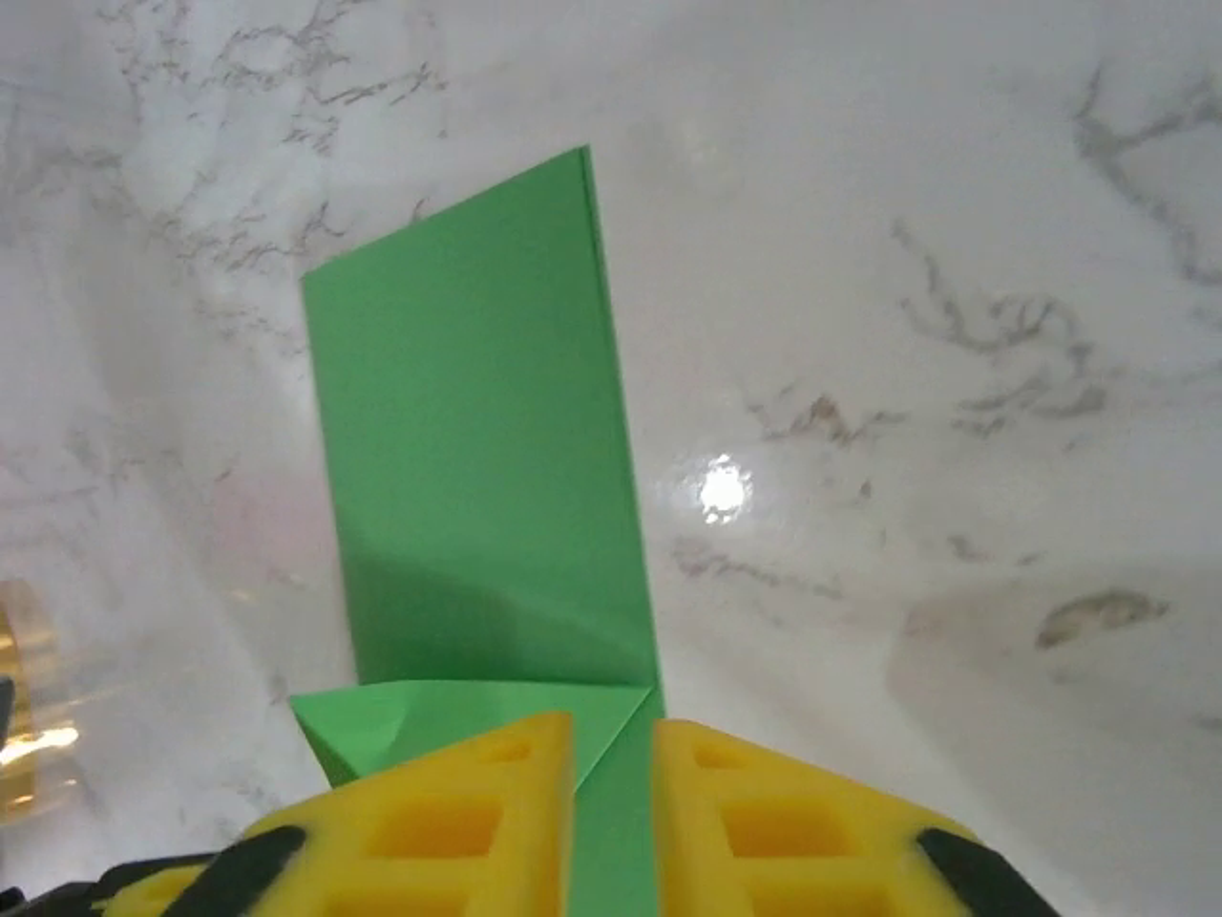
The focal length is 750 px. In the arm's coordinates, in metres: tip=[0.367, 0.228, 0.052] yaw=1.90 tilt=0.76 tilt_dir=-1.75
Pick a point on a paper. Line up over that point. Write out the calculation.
Paper: at (464, 335)
Where the gripper would land: (769, 669)
Error right in the picture ≈ -0.072 m
Error up in the picture ≈ 0.057 m
Picture right, in the arm's axes = (cos(yaw), sin(yaw)) = (cos(1.90), sin(1.90)) = (-0.323, 0.946)
Picture up, in the arm's axes = (-sin(yaw), cos(yaw)) = (-0.946, -0.323)
Move = error right × picture right + error up × picture up = -0.072 × (-0.323, 0.946) + 0.057 × (-0.946, -0.323) = (-0.031, -0.087) m
Goal = tip + move = (0.367, 0.228) + (-0.031, -0.087) = (0.336, 0.141) m
Length of the move = √((-0.031)² + (-0.087)²) = 0.092 m
Lined up before moving (within 0.02 m)? 0.092 ≥ 0.02, so no
